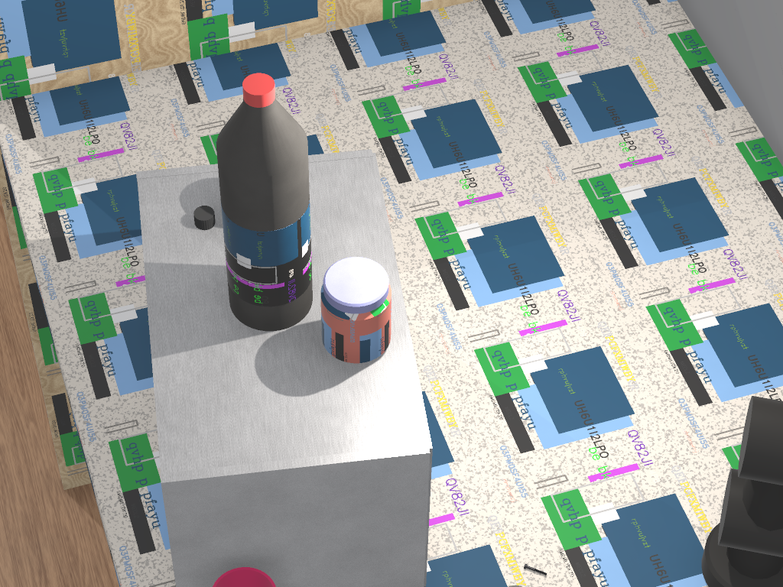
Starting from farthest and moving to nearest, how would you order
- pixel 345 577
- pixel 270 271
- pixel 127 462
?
pixel 127 462 → pixel 345 577 → pixel 270 271

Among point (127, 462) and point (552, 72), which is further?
point (552, 72)

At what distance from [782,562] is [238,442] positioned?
613 mm

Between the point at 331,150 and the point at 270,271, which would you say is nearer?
the point at 270,271

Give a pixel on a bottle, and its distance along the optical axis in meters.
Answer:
(265,210), 1.830 meters

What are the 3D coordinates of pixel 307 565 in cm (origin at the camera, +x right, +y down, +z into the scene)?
(-8.8, 28.8, 200.0)

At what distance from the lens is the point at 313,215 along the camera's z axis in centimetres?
207.8

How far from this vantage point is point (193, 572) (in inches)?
77.87

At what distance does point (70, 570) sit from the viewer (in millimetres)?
3152

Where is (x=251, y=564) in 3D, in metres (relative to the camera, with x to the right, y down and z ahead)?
(-0.146, 0.283, 1.982)

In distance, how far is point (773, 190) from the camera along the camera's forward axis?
8.095ft

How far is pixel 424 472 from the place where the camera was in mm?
1898

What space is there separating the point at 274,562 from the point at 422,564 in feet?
0.534

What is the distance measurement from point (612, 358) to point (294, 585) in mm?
509

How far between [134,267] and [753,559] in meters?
0.850

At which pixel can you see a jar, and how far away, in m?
[355, 309], 1.877 m

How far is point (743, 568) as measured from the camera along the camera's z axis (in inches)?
80.34

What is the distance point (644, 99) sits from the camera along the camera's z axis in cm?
257.4

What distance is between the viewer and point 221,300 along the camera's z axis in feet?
6.553
